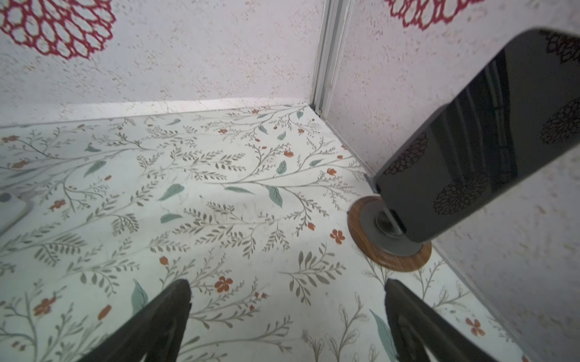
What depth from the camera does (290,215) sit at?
0.807 feet

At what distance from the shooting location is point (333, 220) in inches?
9.71

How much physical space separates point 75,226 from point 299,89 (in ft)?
1.486

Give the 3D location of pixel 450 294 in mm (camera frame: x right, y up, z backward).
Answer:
(158, -109, -197)

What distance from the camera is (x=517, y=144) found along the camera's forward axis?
13.7 centimetres

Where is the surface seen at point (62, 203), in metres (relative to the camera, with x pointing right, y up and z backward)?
(-0.254, -0.030, -0.227)

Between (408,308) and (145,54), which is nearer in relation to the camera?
(408,308)

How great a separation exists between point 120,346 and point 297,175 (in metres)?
0.251

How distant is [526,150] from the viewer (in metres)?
0.133

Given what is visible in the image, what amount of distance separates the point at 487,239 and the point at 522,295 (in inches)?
2.18

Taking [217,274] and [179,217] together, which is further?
[179,217]

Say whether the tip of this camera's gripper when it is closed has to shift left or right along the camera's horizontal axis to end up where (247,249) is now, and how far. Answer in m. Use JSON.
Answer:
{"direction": "left", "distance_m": 0.042}

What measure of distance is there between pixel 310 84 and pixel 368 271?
0.421 metres

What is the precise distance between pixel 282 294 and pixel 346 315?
0.191 feet

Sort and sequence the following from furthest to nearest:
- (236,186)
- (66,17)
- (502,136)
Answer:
(66,17) > (236,186) > (502,136)

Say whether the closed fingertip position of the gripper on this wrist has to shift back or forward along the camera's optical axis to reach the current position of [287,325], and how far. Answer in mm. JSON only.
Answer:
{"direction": "forward", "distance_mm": 73}

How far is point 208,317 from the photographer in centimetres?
16.6

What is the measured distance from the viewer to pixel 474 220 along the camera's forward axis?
9.61 inches

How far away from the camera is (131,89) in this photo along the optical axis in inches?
15.17

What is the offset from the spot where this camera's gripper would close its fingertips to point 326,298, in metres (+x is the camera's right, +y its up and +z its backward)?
(0.036, -0.055, -0.090)

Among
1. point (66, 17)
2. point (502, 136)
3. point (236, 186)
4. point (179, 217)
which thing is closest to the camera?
point (502, 136)

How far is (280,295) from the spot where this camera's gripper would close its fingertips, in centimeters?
10.2

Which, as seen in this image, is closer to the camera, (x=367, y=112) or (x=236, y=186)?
(x=236, y=186)

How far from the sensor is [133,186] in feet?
0.831

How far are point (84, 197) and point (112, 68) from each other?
0.247m

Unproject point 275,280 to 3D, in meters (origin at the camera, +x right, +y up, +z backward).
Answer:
(-0.012, -0.093, -0.191)

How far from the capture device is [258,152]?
12.84 inches
